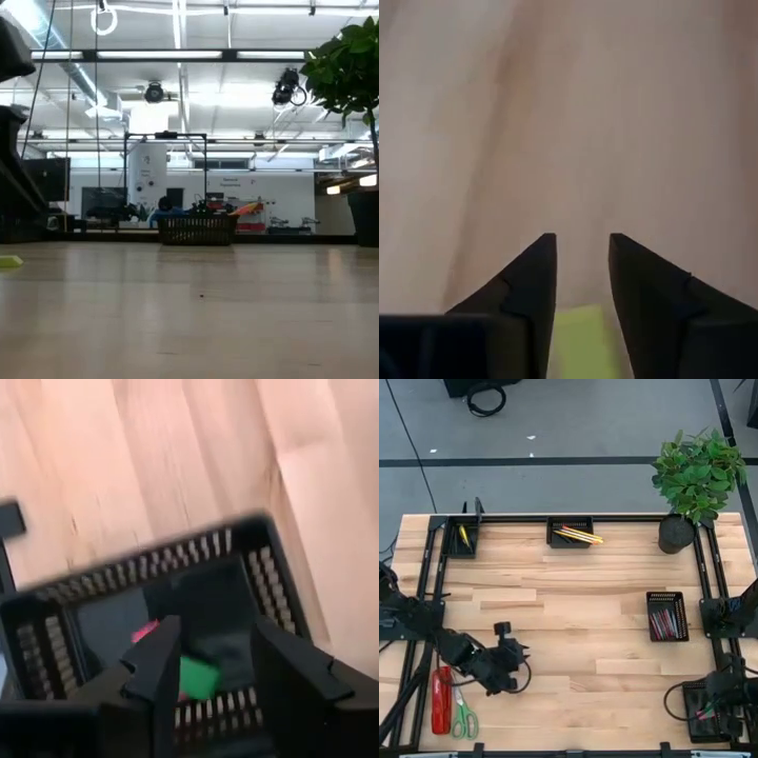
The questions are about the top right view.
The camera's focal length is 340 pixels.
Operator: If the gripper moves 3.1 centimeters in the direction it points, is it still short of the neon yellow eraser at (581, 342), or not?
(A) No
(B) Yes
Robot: (A) No
